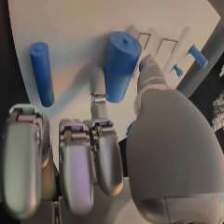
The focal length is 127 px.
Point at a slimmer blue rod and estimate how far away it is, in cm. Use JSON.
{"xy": [40, 73], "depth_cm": 8.4}
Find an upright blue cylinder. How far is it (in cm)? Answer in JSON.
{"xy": [121, 63], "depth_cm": 11.3}
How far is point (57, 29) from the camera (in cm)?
8.5
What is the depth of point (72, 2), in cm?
7.8
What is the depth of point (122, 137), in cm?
39.4
